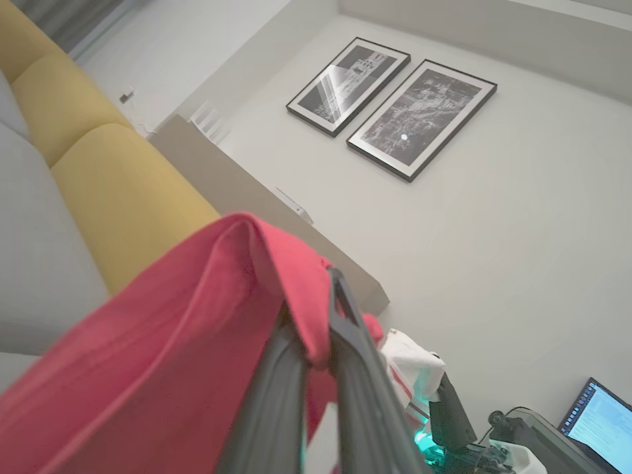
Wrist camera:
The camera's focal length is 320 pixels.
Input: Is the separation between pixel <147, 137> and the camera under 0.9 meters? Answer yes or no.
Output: no
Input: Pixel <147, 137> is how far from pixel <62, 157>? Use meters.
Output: 0.49 meters
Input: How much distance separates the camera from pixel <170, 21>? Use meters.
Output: 2.37 meters
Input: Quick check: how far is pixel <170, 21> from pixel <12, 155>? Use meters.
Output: 1.90 meters
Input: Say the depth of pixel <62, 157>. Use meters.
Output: 1.39 meters
